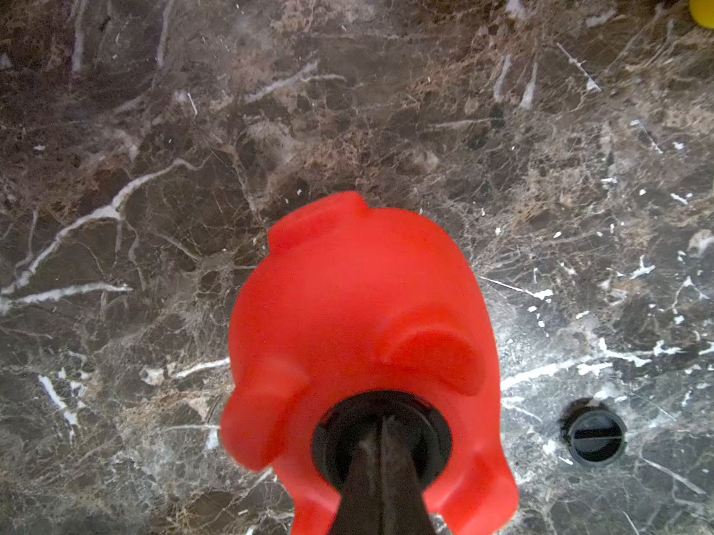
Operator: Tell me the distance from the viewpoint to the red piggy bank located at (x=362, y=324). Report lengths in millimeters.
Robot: 81 mm
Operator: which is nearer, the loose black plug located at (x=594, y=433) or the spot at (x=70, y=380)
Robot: the loose black plug located at (x=594, y=433)
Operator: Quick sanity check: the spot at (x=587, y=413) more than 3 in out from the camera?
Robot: yep
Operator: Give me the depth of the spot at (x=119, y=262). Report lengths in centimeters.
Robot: 20.6 cm
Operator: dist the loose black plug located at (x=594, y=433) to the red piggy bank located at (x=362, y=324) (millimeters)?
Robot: 188 mm
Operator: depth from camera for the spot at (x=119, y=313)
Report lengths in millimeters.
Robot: 210 mm
